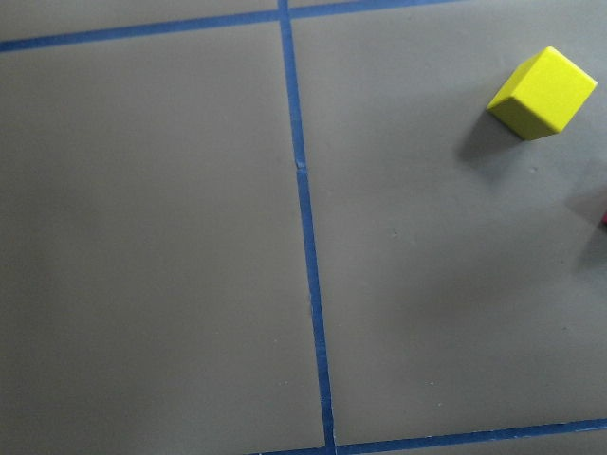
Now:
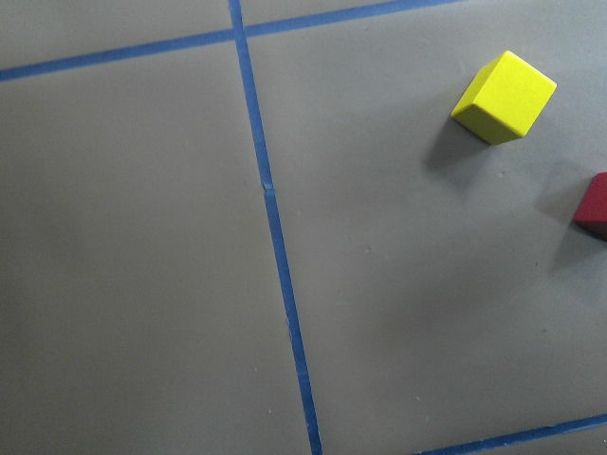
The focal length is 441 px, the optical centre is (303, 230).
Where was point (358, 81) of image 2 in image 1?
[397, 68]
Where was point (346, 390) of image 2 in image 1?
[362, 369]
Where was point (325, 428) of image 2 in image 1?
[339, 405]
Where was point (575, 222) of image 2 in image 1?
[603, 223]
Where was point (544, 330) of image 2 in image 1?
[564, 328]
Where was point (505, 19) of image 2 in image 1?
[548, 16]
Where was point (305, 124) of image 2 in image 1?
[342, 107]
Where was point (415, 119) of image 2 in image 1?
[451, 109]
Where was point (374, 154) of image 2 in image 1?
[407, 141]
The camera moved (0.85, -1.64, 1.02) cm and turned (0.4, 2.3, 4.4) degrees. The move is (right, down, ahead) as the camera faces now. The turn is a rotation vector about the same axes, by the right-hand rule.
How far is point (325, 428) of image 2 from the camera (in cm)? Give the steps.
Match in image 1: (339, 405)
Lens distortion: small
Corrected for the turn = (339, 405) rotated by (-0.4, -2.3, -4.4) degrees = (335, 405)
Disparity in y = 405 - 428 = -23 px
Pixels from centre = 405 - 230 = 175 px
Depth = (focal length · move down - pixels from centre · move ahead) / disparity = (441 · (-1.64) - 175 · 1.02) / (-23) = (-723.24 - 178.5) / (-23) = -901.74 / (-23) = 39.2 cm
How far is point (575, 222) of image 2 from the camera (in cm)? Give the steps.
Match in image 1: (603, 223)
Lens distortion: small
Corrected for the turn = (603, 223) rotated by (-0.4, -2.3, -4.4) degrees = (576, 204)
Disparity in y = 204 - 222 = -18 px
Pixels from centre = 204 - 230 = -26 px
Depth = (focal length · move down - pixels from centre · move ahead) / disparity = (441 · (-1.64) - (-26) · 1.02) / (-18) = (-723.24 - (-26.52)) / (-18) = -696.72 / (-18) = 38.7 cm
